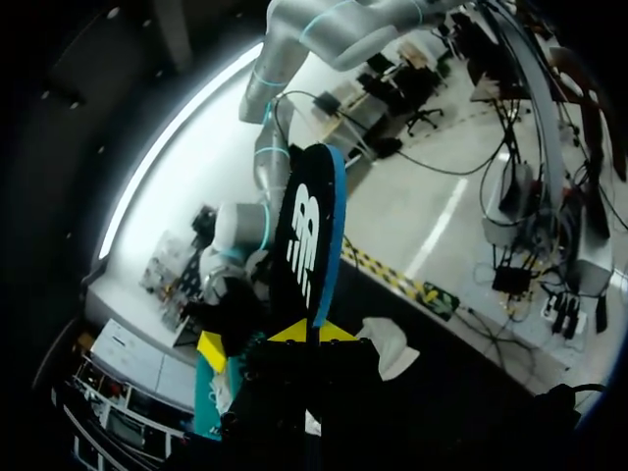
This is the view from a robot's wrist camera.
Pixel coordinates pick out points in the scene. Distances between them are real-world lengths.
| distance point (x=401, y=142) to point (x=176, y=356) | 472 centimetres |
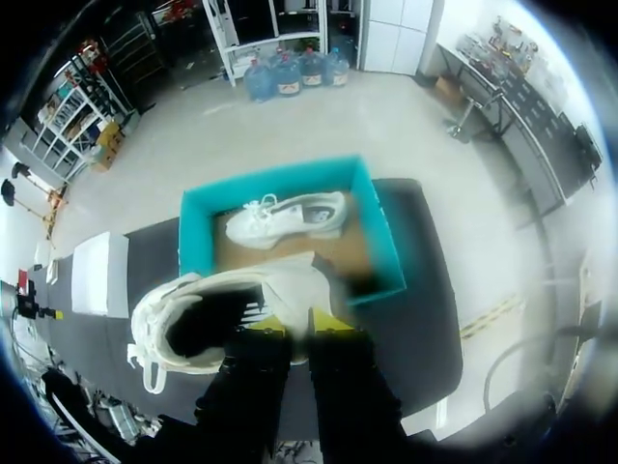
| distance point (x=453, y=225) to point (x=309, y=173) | 133 centimetres |
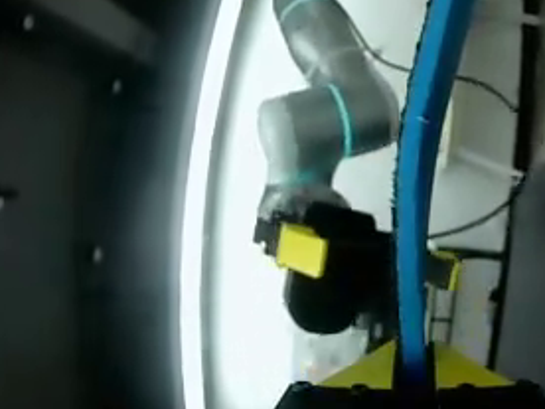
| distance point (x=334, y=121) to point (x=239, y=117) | 298 centimetres |
